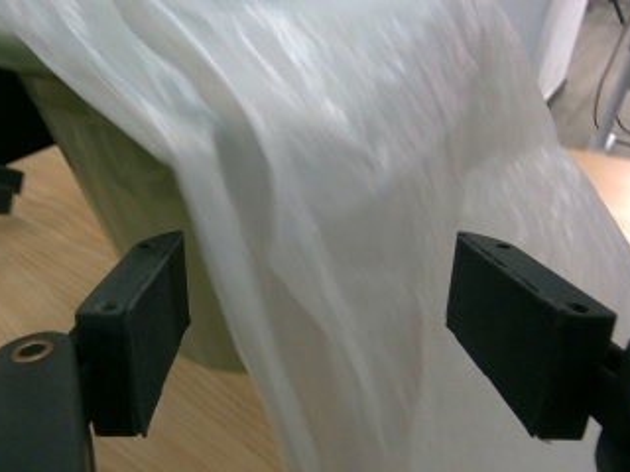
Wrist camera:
Does the spot at pixel 518,370 sit beyond the 2 in mark from the camera? -> yes
Can you tell how far the spot at pixel 552,290 is from the camera? Tell me briefly. -> Estimated at 3.0 in.
Need to know if the spot at pixel 164,425 is further from the camera than the spot at pixel 46,358. -> yes
Can you tell if the spot at pixel 558,429 is closer to the camera than the spot at pixel 189,443? -> yes
